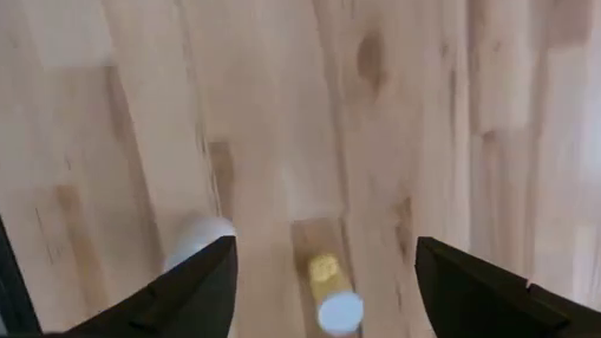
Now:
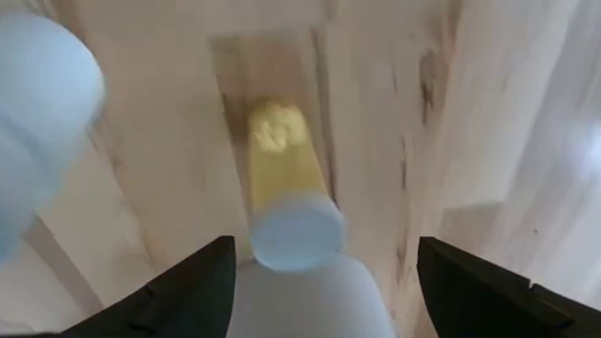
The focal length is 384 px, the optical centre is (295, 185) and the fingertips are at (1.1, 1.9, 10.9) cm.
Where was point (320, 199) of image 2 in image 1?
[349, 294]
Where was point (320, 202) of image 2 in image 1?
[349, 295]
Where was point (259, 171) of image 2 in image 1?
[313, 292]
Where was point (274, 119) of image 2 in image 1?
[321, 262]
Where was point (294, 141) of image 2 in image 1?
[333, 272]
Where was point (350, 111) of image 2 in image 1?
[362, 258]
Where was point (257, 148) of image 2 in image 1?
[313, 279]
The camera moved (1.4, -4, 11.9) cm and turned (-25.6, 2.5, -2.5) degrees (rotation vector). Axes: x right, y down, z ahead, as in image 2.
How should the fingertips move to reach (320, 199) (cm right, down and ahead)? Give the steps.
Same point in image 1: (349, 294)
Lens distortion: small
Corrected for the turn = (349, 294) rotated by (25.6, -2.5, 2.5) degrees = (330, 121)
Shift in y = 121 - 199 = -78 px
Pixels from centre = 121 - 185 = -64 px
Depth = (focal length × move down - pixels from centre × move ahead) / shift = (384 × (-4) - (-64) × 11.9) / (-78) = (-1536 - (-761.6)) / (-78) = -774.4 / (-78) = 9.9 cm
Right of the camera = (x - centre x) × depth / focal length = (320 - 295) × 9.9 / 384 = 0.6 cm
Down from the camera = (y - centre y) × depth / focal length = (199 - 185) × 9.9 / 384 = 0.4 cm
Offset = (right, down, depth) - fingertips = (0.6, 0.4, 9.9) - (1.1, 1.9, 10.9) = (-0.5, -1.5, -1.0) cm
Between the fingers? maybe
